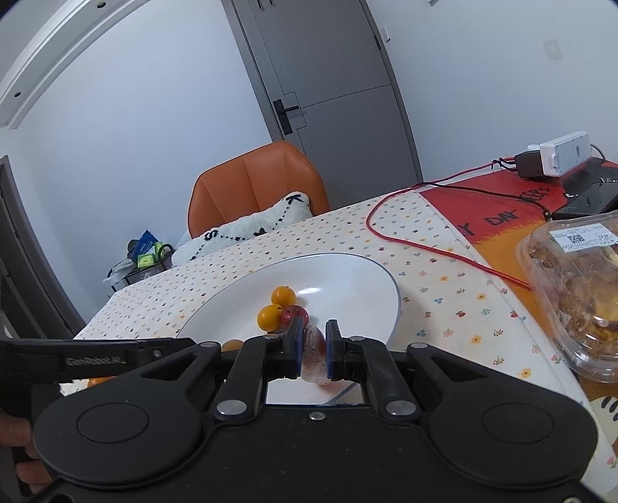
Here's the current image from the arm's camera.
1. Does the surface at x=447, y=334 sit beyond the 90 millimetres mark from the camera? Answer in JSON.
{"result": true}
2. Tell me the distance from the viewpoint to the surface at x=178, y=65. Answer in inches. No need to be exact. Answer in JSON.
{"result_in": 58}
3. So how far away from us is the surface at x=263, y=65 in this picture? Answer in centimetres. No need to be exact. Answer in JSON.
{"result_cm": 151}
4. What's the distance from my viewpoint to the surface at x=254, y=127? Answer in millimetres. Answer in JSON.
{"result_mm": 1696}
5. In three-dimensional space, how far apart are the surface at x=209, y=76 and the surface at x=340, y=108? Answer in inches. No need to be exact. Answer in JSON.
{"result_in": 35}
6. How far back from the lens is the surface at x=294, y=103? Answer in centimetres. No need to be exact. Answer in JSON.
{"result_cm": 163}
